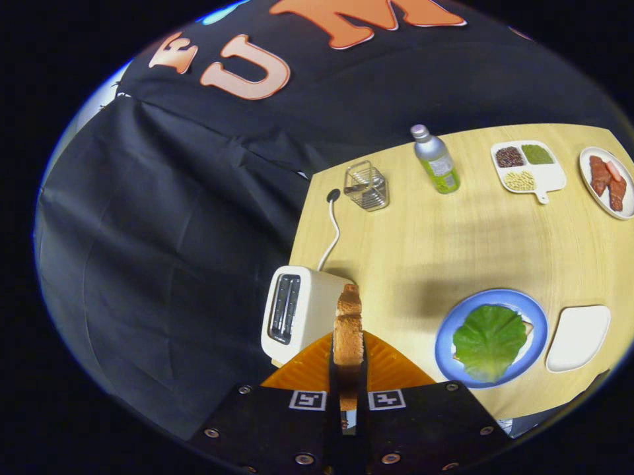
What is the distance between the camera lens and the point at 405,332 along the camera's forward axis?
1.194ft

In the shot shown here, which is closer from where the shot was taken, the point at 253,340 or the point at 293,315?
the point at 293,315

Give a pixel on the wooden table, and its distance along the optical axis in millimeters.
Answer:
(448, 244), 376 millimeters

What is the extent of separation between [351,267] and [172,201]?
30.74 inches

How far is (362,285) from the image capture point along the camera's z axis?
19.32 inches

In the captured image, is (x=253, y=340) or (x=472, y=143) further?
(x=253, y=340)

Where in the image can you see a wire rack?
[367,186]

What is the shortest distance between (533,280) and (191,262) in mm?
1034

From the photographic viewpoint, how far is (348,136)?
721mm

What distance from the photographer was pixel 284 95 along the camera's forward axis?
0.557 meters

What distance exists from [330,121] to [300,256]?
0.547m

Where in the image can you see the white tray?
[578,338]

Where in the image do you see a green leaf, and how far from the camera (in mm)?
(489, 342), 220 mm

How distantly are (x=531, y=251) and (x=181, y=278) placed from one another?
41.07 inches

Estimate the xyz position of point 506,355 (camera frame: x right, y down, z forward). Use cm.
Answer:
(28.5, 21.2, 18.6)

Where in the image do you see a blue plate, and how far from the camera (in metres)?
[448, 330], 0.289 metres

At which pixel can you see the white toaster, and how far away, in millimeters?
[298, 310], 364 millimeters

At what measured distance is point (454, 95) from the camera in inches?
14.27

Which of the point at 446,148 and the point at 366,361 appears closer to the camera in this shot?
the point at 366,361

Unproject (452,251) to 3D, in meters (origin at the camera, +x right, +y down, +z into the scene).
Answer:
(0.263, 0.029, 0.366)

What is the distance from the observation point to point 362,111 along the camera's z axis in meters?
0.561

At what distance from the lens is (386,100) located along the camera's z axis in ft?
1.581

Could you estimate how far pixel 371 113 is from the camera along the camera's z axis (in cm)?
56.1
